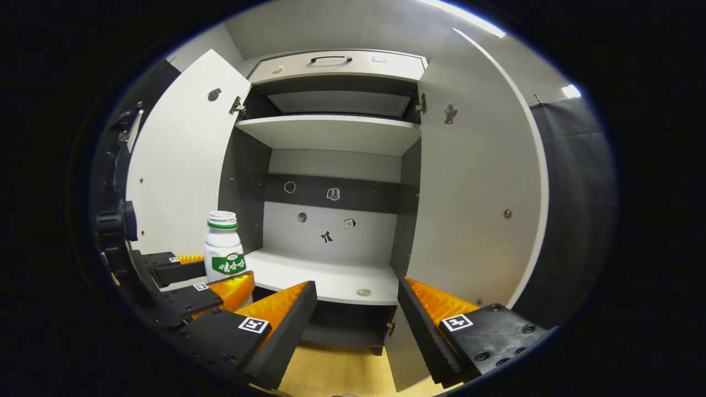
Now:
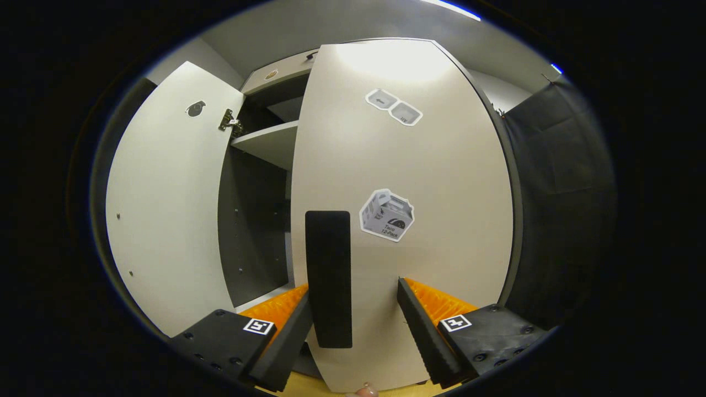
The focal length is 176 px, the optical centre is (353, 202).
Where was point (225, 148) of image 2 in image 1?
[231, 129]
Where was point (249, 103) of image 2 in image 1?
[254, 91]
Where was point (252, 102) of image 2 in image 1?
[257, 91]
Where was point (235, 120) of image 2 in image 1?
[241, 106]
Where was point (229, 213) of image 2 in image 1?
[227, 182]
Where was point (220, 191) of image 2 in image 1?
[224, 163]
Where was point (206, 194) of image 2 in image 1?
[213, 165]
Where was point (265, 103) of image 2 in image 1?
[267, 92]
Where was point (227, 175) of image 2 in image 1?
[230, 151]
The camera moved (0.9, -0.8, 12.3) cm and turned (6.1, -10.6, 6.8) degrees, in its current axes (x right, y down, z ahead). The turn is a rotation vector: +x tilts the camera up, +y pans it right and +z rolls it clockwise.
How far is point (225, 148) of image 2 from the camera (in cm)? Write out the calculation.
Match in image 1: (231, 129)
Lens distortion: too large to triangulate
Estimated depth: about 29.0 cm
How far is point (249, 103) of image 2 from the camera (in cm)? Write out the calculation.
Match in image 1: (254, 91)
Lens distortion: too large to triangulate
Estimated depth: about 32.9 cm
